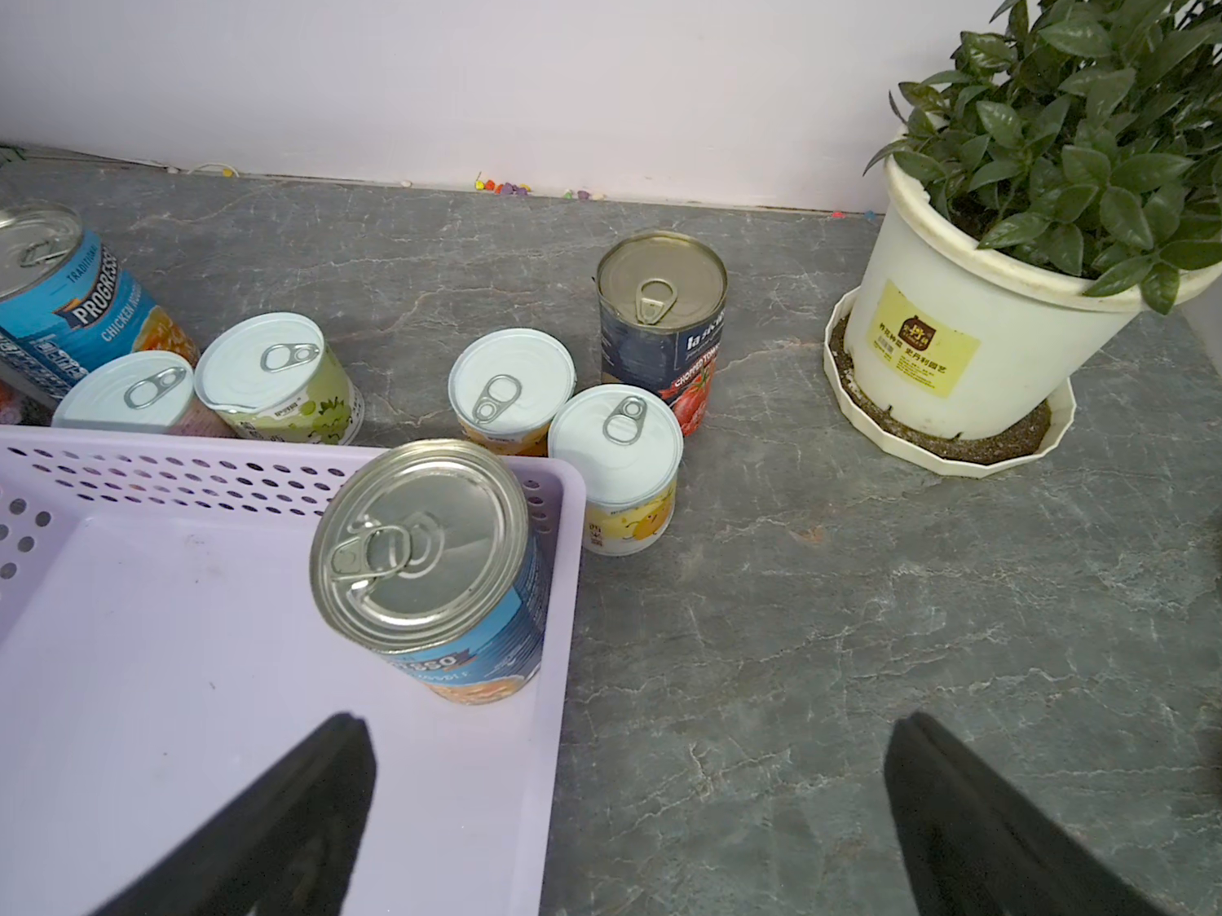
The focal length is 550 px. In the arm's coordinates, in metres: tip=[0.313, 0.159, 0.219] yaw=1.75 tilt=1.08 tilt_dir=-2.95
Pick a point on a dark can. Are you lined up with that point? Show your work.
Dark can: at (659, 272)
Where the gripper would land, going straight down: (630, 817)
Error right in the picture ≈ 0.016 m
Error up in the picture ≈ 0.238 m
Picture right, in the arm's axes = (cos(yaw), sin(yaw)) = (cos(1.75), sin(1.75)) = (-0.178, 0.984)
Picture up, in the arm's axes = (-sin(yaw), cos(yaw)) = (-0.984, -0.178)
Move = error right × picture right + error up × picture up = 0.016 × (-0.178, 0.984) + 0.238 × (-0.984, -0.178) = (-0.237, -0.027) m
New position = tip + move = (0.313, 0.159) + (-0.237, -0.027) = (0.076, 0.132) m
Distance to move = √((-0.237)² + (-0.027)²) = 0.239 m
Lined up (within 0.02 m)? 0.239 ≥ 0.02, so no
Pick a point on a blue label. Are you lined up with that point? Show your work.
Blue label: at (475, 666)
Where the gripper would land, going straight down: (630, 817)
Error right in the picture ≈ -0.065 m
Error up in the picture ≈ 0.045 m
Picture right, in the arm's axes = (cos(yaw), sin(yaw)) = (cos(1.75), sin(1.75)) = (-0.178, 0.984)
Picture up, in the arm's axes = (-sin(yaw), cos(yaw)) = (-0.984, -0.178)
Move = error right × picture right + error up × picture up = -0.065 × (-0.178, 0.984) + 0.045 × (-0.984, -0.178) = (-0.033, -0.072) m
New position = tip + move = (0.313, 0.159) + (-0.033, -0.072) = (0.280, 0.087) m
Distance to move = √((-0.033)² + (-0.072)²) = 0.079 m
Lined up (within 0.02 m)? 0.079 ≥ 0.02, so no
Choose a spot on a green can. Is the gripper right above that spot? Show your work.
Green can: at (274, 384)
Where the gripper would land, going straight down: (630, 817)
Error right in the picture ≈ -0.214 m
Error up in the picture ≈ 0.198 m
Picture right, in the arm's axes = (cos(yaw), sin(yaw)) = (cos(1.75), sin(1.75)) = (-0.178, 0.984)
Picture up, in the arm's axes = (-sin(yaw), cos(yaw)) = (-0.984, -0.178)
Move = error right × picture right + error up × picture up = -0.214 × (-0.178, 0.984) + 0.198 × (-0.984, -0.178) = (-0.157, -0.246) m
New position = tip + move = (0.313, 0.159) + (-0.157, -0.246) = (0.156, -0.087) m
Distance to move = √((-0.157)² + (-0.246)²) = 0.292 m
Lined up (within 0.02 m)? 0.292 ≥ 0.02, so no
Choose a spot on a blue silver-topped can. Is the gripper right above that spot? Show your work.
Blue silver-topped can: at (24, 279)
Where the gripper would land, going straight down: (630, 817)
Error right in the picture ≈ -0.338 m
Error up in the picture ≈ 0.226 m
Picture right, in the arm's axes = (cos(yaw), sin(yaw)) = (cos(1.75), sin(1.75)) = (-0.178, 0.984)
Picture up, in the arm's axes = (-sin(yaw), cos(yaw)) = (-0.984, -0.178)
Move = error right × picture right + error up × picture up = -0.338 × (-0.178, 0.984) + 0.226 × (-0.984, -0.178) = (-0.162, -0.373) m
New position = tip + move = (0.313, 0.159) + (-0.162, -0.373) = (0.151, -0.214) m
Distance to move = √((-0.162)² + (-0.373)²) = 0.407 m
Lined up (within 0.02 m)? 0.407 ≥ 0.02, so no
